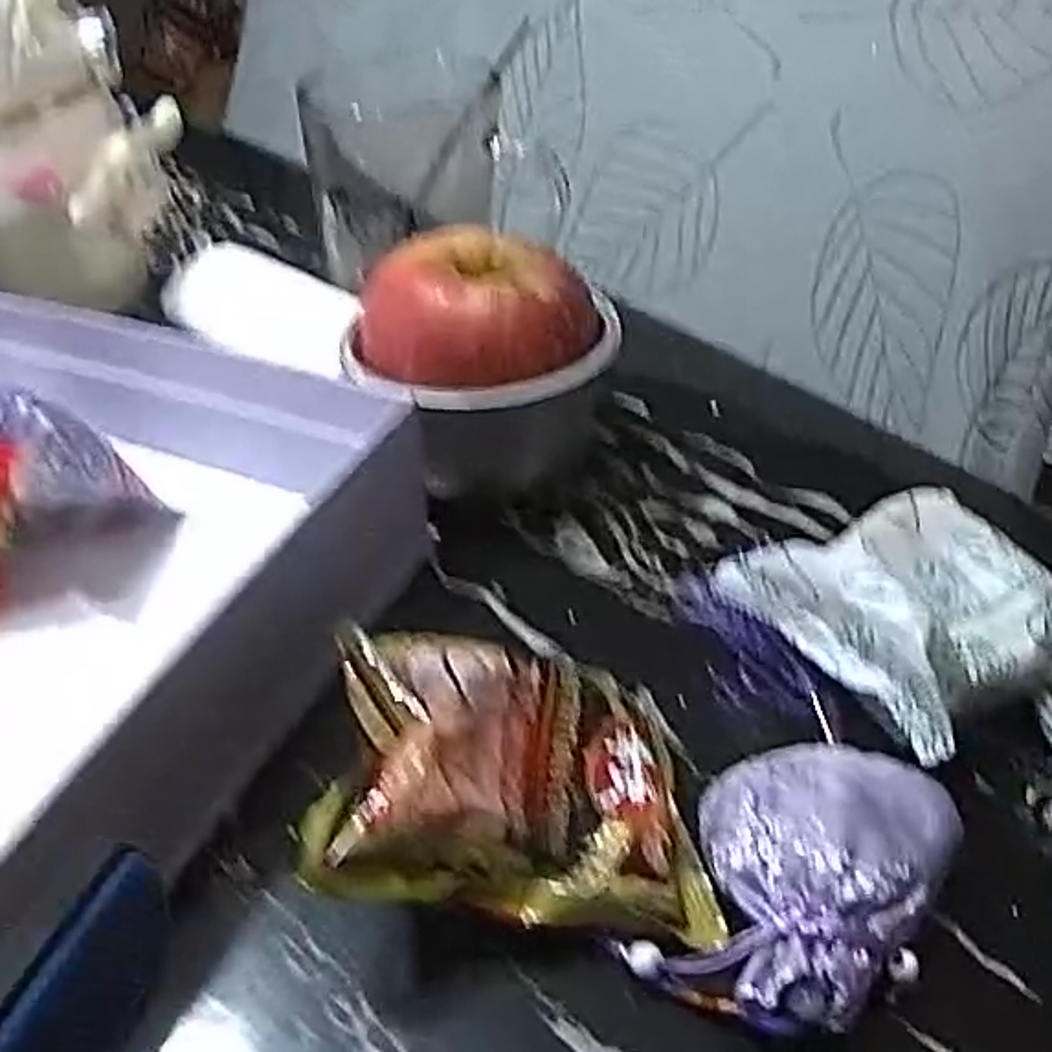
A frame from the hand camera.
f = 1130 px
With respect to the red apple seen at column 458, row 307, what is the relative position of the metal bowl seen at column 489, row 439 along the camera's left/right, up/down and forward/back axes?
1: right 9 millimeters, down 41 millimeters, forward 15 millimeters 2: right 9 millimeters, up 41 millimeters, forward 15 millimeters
1
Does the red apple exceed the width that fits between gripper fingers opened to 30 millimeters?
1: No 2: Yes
2
